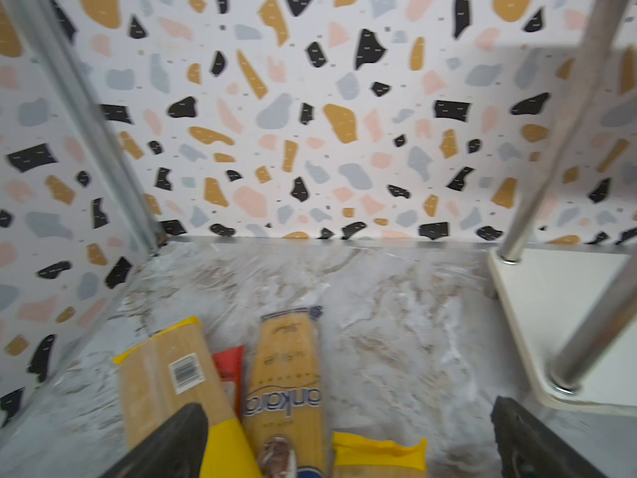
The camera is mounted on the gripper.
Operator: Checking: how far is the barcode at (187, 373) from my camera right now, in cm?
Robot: 29.5
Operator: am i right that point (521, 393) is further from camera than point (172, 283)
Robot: nope
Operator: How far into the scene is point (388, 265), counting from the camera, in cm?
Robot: 45.4
